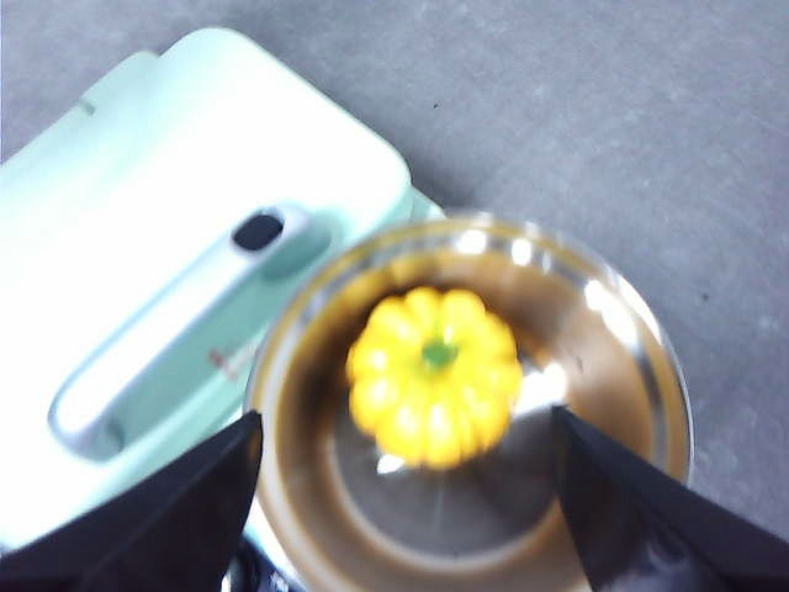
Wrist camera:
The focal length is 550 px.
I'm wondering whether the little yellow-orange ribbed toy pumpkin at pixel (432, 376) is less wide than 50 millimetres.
no
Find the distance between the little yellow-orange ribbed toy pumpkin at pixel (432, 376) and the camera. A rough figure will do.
approx. 9 inches
